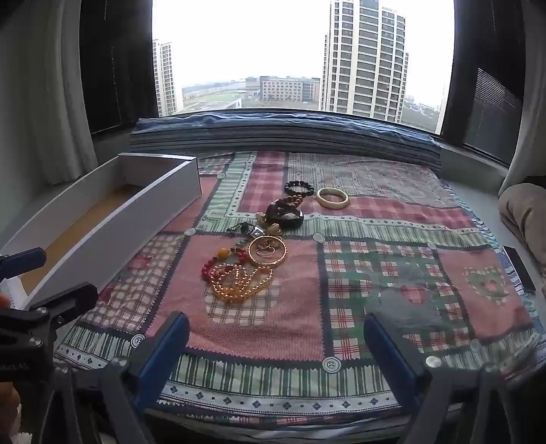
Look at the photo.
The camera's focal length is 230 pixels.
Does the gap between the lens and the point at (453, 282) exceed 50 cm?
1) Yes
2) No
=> 2) No
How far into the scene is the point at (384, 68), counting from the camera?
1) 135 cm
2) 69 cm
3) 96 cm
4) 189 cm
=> 2) 69 cm
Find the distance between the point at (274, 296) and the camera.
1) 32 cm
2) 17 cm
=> 1) 32 cm
